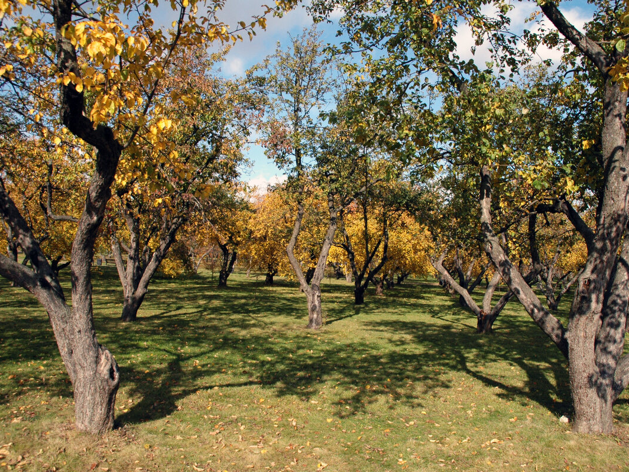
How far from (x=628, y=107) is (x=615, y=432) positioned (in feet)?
18.6

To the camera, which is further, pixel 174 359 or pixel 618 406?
pixel 174 359

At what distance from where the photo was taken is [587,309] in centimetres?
624

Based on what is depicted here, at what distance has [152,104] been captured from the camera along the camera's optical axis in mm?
7265

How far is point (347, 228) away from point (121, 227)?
16.8 metres

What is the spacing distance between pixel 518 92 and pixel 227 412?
8206 mm

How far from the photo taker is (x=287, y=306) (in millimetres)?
23758

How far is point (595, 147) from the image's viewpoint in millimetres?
7896

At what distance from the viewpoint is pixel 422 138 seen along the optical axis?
22.5ft

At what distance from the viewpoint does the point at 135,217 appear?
15.5 metres

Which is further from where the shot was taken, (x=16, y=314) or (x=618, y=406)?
(x=16, y=314)

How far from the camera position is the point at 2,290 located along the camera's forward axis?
22.6 meters

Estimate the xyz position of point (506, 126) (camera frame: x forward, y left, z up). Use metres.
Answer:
(8.34, -3.89, 2.22)

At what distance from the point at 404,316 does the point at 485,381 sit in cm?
1192

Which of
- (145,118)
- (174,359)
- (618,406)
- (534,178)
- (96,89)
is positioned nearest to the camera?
(96,89)

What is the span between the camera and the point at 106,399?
18.5ft

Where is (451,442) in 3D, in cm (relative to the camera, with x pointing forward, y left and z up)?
(633, -211, -315)

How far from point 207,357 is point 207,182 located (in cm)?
777

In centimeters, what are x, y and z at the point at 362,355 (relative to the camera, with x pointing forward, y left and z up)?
(1193, -139, -342)

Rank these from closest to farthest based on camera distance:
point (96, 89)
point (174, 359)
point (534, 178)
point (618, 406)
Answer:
point (96, 89) → point (534, 178) → point (618, 406) → point (174, 359)

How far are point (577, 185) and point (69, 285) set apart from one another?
29542 mm

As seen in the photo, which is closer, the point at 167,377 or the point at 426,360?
the point at 167,377

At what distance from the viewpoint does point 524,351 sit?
43.1 ft
